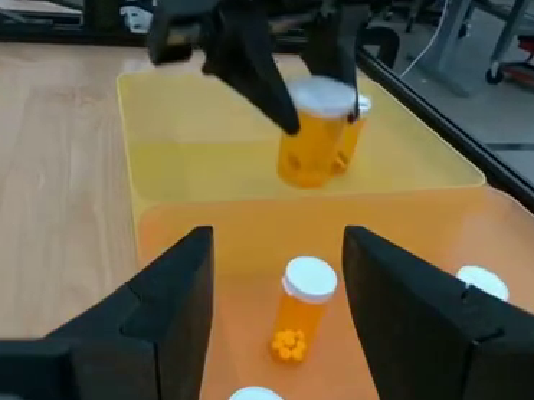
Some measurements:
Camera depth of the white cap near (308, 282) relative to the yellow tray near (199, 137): closer.
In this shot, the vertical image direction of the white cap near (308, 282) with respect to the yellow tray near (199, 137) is down.
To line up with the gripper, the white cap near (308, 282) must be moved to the left in this image.
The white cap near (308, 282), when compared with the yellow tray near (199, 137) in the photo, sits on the right.
